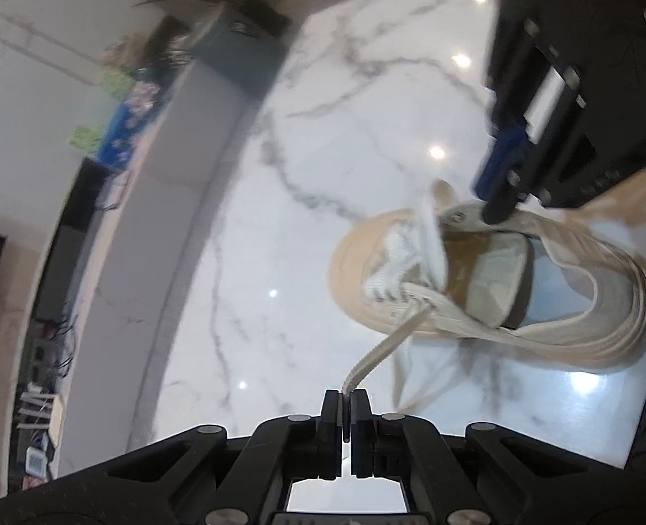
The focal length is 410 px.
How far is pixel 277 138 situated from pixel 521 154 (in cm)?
46.3

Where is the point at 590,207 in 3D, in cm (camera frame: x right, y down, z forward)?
(20.0, -4.7, 26.2)

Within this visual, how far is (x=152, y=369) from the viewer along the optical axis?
4.886 ft

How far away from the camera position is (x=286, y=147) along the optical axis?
1.838 feet

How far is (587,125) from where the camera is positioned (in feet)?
0.391

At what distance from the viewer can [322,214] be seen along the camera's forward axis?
46.1 cm

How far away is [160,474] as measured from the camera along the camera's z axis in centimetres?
7.8

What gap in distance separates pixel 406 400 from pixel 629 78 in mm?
282

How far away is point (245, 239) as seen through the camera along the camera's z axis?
549mm

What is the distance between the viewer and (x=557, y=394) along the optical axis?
0.238 m

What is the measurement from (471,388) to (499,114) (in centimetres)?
19.7

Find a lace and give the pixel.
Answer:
[385,351]

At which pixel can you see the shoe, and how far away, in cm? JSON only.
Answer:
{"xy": [495, 287], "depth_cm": 23.9}

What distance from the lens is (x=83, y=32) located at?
1.341 meters

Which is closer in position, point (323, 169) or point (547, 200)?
point (547, 200)

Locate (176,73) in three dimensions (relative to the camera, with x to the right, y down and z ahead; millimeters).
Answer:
(-625, -809, 1544)

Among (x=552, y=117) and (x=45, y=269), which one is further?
(x=45, y=269)

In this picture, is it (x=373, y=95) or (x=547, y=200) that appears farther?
(x=373, y=95)

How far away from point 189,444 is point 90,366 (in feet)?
5.089
